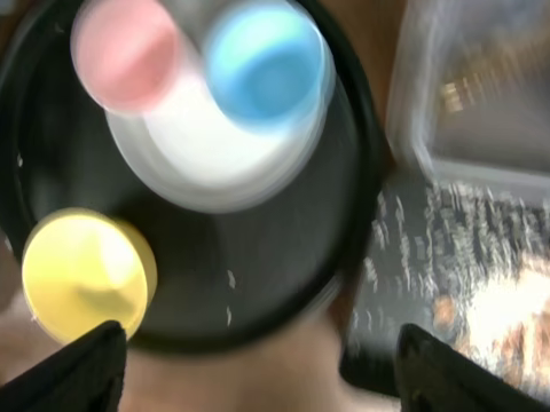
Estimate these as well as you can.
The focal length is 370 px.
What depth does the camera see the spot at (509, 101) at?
29.4 cm

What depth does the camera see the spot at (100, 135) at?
34.4 cm

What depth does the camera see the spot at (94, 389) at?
7.8 cm

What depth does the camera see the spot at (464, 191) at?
30.9 cm

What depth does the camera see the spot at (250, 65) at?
24.3 cm

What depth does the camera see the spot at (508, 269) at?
31.1 cm

